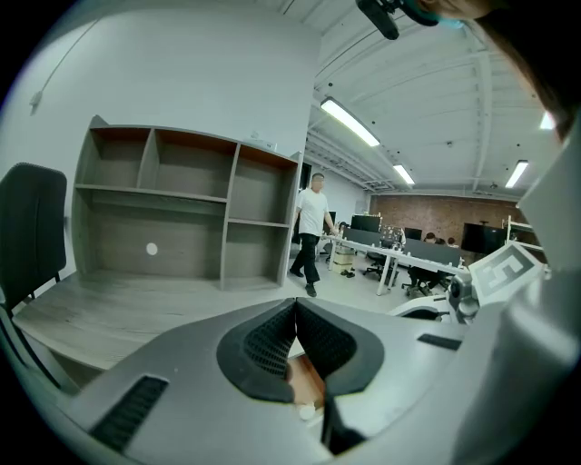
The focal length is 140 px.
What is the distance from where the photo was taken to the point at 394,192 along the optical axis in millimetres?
4103

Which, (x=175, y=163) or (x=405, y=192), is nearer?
(x=175, y=163)

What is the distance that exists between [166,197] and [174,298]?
37.2 cm

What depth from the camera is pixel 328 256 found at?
3.886m

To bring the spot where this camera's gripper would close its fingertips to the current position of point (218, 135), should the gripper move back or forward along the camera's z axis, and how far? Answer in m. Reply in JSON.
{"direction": "forward", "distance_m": 0.274}

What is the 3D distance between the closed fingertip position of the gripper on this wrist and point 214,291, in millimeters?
490

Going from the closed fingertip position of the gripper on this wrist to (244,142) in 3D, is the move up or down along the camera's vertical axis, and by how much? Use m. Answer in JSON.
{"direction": "up", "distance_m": 0.378}

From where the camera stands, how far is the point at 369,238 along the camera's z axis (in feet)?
7.296

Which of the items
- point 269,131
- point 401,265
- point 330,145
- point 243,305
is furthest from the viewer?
point 401,265

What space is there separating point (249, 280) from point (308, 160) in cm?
366.5

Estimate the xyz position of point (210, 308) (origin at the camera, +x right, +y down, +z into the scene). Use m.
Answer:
(-0.253, 0.242, 0.359)

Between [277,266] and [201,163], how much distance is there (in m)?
0.569

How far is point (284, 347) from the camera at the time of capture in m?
0.079

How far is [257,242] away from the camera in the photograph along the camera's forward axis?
644 millimetres

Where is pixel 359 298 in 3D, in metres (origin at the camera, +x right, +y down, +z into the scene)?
(1.023, 1.013, 1.819)

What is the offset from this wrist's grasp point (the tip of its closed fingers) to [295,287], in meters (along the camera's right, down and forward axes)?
(0.012, 0.206, 0.493)

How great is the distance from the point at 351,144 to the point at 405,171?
1.409 metres

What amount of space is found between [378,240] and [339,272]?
1133 millimetres

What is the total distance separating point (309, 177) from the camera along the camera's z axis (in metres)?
3.706

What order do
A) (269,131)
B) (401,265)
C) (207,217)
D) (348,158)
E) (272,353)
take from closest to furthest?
(272,353)
(207,217)
(269,131)
(348,158)
(401,265)

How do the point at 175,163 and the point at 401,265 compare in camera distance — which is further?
the point at 401,265

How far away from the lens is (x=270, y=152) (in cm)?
48.3

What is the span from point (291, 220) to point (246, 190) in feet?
0.797

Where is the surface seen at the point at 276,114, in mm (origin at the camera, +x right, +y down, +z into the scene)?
(-75, -597, 575)

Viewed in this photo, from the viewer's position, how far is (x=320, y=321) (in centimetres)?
7.1

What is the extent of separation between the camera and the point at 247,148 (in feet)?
1.492

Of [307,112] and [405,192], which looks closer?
[307,112]
